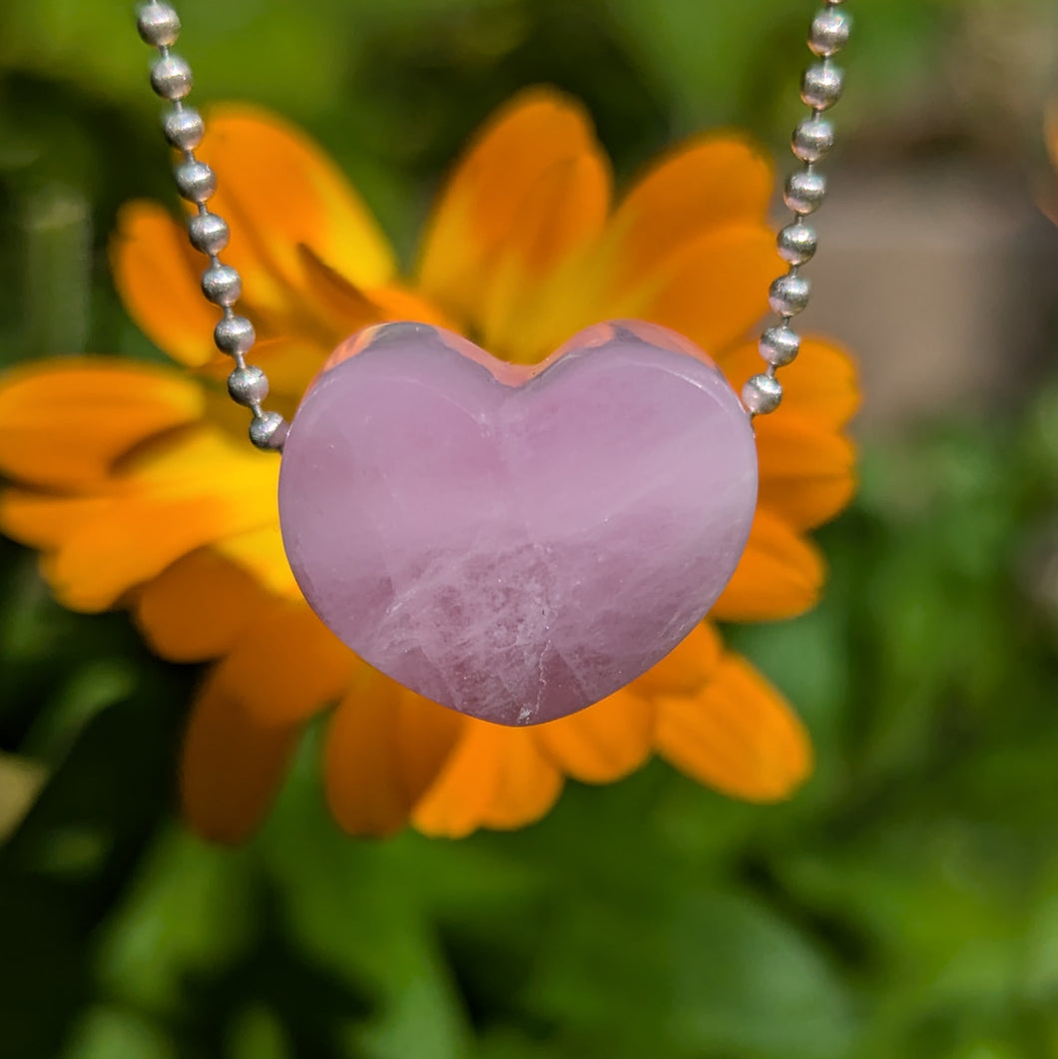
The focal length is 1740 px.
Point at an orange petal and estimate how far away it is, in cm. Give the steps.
Location: (153, 515)
Edges: (47, 563), (275, 460)
Apparent span = √((275 - 47)² + (563 - 460)²) = 250 px
Actual span ≈ 1.4 cm
Depth = focal length · actual span / apparent span = 1740 · 1.4 / 250 = 9.7 cm
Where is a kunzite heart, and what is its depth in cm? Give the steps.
Location: (517, 511)
Edges: (283, 524), (755, 495)
Apparent span = √((755 - 283)² + (524 - 495)²) = 473 px
Actual span ≈ 2.4 cm
Depth = focal length · actual span / apparent span = 1740 · 2.4 / 473 = 8.8 cm
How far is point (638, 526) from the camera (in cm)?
9.1
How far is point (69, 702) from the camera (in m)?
0.12
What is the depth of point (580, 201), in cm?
9.9
